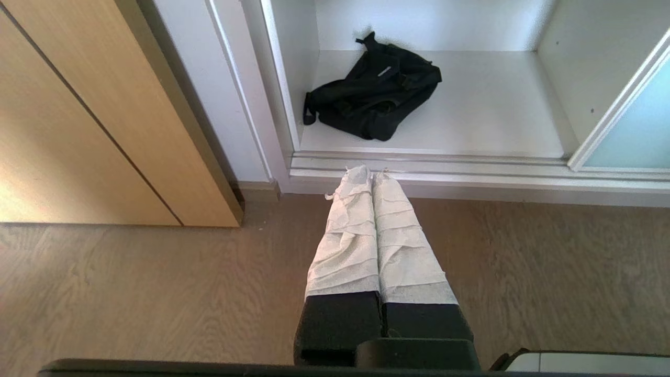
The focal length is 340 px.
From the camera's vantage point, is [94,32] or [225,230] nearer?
[94,32]

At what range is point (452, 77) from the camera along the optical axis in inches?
43.71

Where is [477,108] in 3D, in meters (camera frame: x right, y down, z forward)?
(0.424, -0.258, 1.020)

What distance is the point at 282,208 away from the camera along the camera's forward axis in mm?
932

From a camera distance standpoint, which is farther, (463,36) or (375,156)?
(463,36)

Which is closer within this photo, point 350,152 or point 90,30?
point 90,30

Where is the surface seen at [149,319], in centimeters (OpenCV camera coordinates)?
(-43.2, 29.0, 77.9)

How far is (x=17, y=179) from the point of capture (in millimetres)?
762

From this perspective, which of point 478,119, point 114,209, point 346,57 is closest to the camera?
point 114,209

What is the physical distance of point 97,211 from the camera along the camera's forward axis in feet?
2.805

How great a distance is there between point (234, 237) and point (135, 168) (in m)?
0.293

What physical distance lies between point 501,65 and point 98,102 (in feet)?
3.769

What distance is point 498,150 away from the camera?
3.030 feet

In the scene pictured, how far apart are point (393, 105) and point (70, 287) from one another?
0.953 metres

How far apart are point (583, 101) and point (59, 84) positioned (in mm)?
1158

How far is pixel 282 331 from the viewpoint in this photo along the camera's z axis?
29.32 inches

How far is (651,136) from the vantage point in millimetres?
762

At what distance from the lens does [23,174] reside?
740 millimetres

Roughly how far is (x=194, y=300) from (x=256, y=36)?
0.598 meters

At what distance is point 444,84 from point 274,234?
71.8 centimetres

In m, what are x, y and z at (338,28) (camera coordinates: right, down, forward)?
(0.006, -0.572, 1.167)

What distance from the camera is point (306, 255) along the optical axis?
2.771ft

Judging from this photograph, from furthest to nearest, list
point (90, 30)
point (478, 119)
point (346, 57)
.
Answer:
1. point (346, 57)
2. point (478, 119)
3. point (90, 30)
